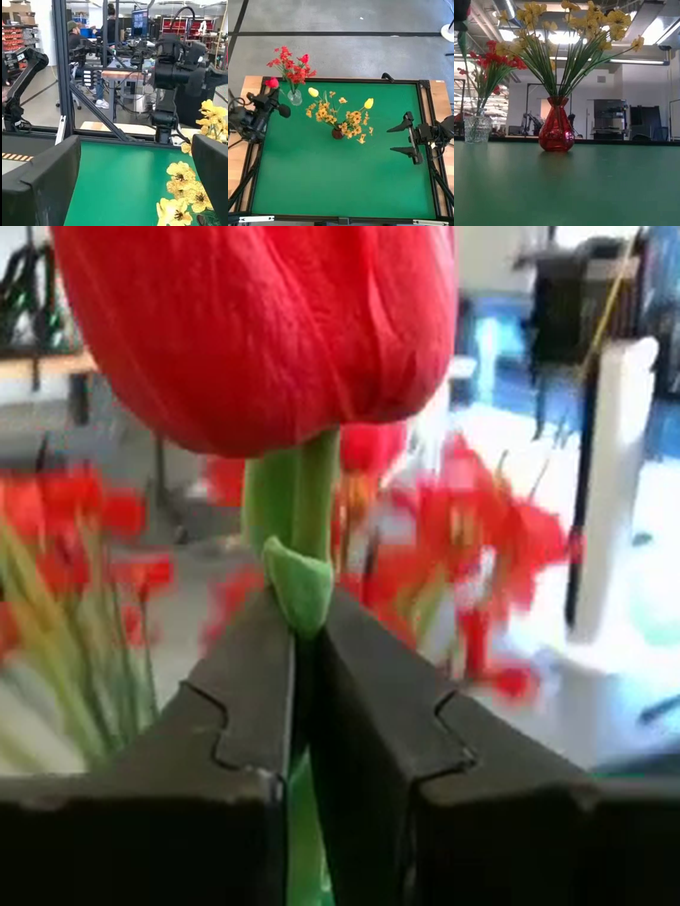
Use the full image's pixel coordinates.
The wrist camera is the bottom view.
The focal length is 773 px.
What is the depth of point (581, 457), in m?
2.28
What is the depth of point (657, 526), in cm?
337.8
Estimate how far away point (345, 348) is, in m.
0.09
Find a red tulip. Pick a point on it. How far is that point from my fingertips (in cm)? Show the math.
Where the fingertips would meet: at (305, 619), depth ~ 11.0 cm
Red tulip: at (250, 229), depth ~ 8.6 cm
Ahead = object depth - fingertip depth = 8.6 - 11.0 = -2.4 cm
Right of the fingertips ~ -0.8 cm
Down from the fingertips ~ -4.8 cm
Total distance = sqrt(ahead**2 + right**2 + down**2) = sqrt((-2.4)**2 + (-0.8)**2 + (-4.8)**2) = 5.4 cm
